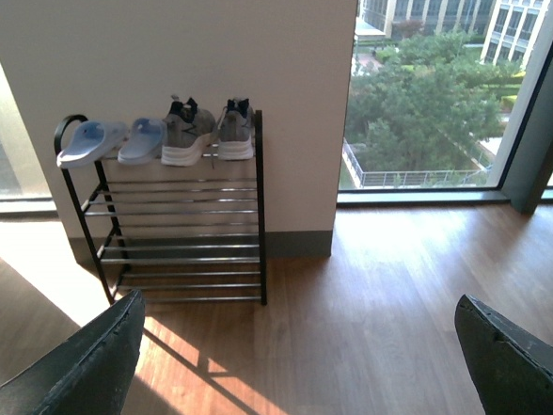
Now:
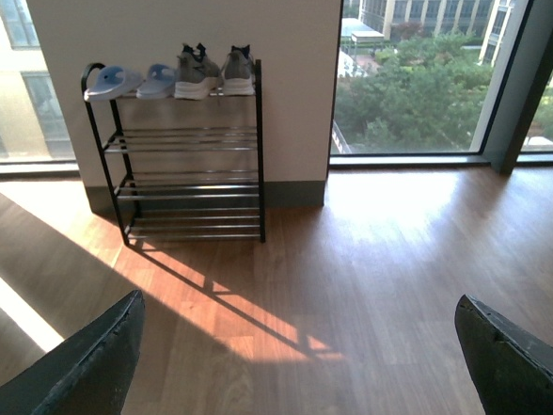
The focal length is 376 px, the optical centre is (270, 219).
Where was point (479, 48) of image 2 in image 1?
[481, 46]
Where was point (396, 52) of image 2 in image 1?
[397, 50]
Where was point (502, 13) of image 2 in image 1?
[504, 11]
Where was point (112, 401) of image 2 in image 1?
on the gripper
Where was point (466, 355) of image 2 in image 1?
on the gripper
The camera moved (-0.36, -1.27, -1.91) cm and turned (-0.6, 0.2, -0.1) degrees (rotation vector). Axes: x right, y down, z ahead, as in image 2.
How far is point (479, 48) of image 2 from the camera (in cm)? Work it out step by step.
In image 1: (481, 46)
Lens distortion: small
Without the rotation = (481, 46) rotated by (0.6, -0.2, 0.1) degrees = (481, 42)
Parallax in y = 42 - 48 = -6 px, too small to triangulate
Depth: about 148.0 cm
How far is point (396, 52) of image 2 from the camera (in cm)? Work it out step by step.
In image 1: (397, 50)
Lens distortion: small
Without the rotation = (397, 50) rotated by (0.6, -0.2, 0.1) degrees = (396, 46)
Parallax in y = 46 - 52 = -6 px, too small to triangulate
Depth: about 148.0 cm
